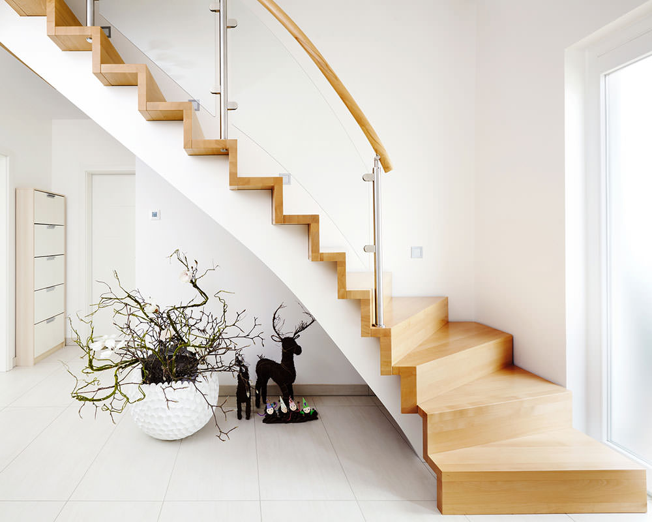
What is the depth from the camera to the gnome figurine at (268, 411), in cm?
295.5
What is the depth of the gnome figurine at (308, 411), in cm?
299.2
